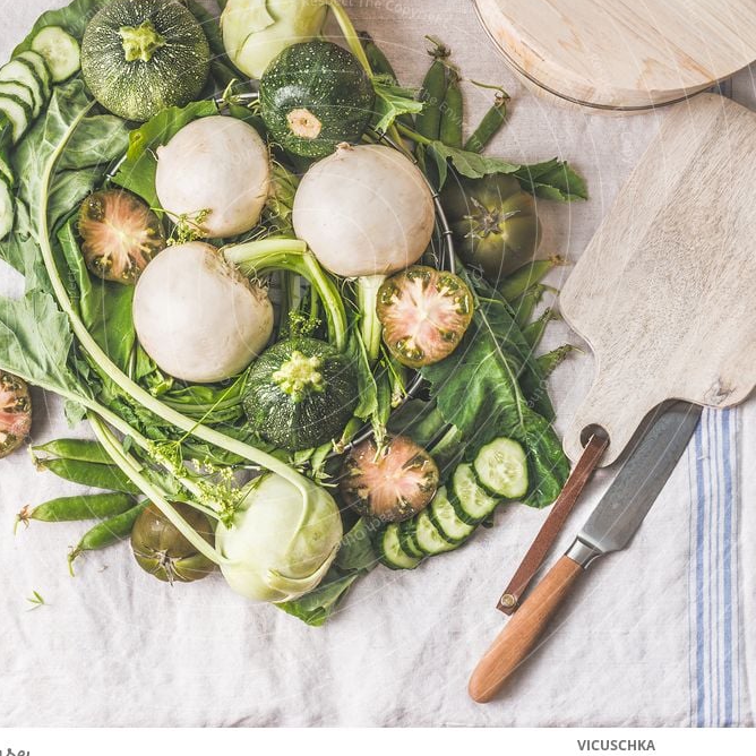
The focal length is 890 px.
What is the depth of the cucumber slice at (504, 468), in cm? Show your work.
Edges: (501, 437), (501, 498)
Real span ≈ 5.2 cm
Span in the image = 498 - 437 = 61 px
Depth = focal length × real span / span in the image = 890 × 5.2 / 61 = 75.9 cm
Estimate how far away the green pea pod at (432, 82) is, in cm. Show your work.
Edges: (440, 42), (426, 137)
Real span ≈ 8.7 cm
Span in the image = √((440 - 426)² + (137 - 42)²) = 96 px
Depth = focal length × real span / span in the image = 890 × 8.7 / 96 = 80.7 cm
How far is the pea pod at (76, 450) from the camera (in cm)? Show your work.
Edges: (30, 450), (108, 455)
Real span ≈ 7.0 cm
Span in the image = √((108 - 30)² + (455 - 450)²) = 78 px
Depth = focal length × real span / span in the image = 890 × 7.0 / 78 = 79.9 cm
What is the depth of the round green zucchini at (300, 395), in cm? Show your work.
Edges: (243, 394), (358, 393)
Real span ≈ 9.3 cm
Span in the image = √((358 - 243)² + (394 - 393)²) = 115 px
Depth = focal length × real span / span in the image = 890 × 9.3 / 115 = 72.0 cm
